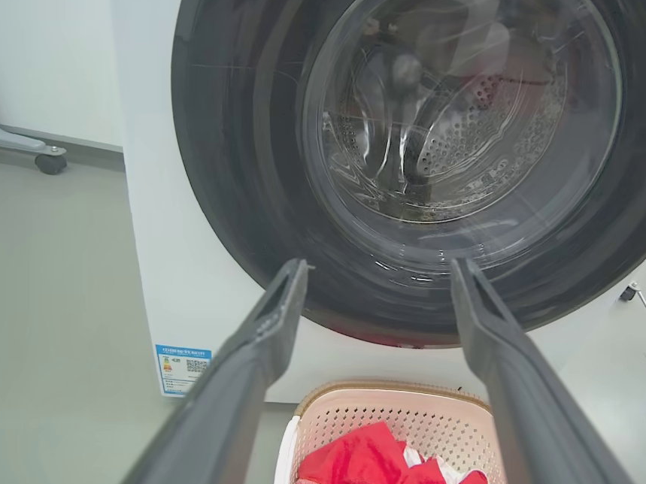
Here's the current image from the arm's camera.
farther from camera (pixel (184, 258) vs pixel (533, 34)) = pixel (184, 258)
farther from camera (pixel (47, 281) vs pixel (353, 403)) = pixel (47, 281)
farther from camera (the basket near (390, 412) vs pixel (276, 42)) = basket near (390, 412)
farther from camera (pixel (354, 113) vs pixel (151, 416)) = pixel (151, 416)
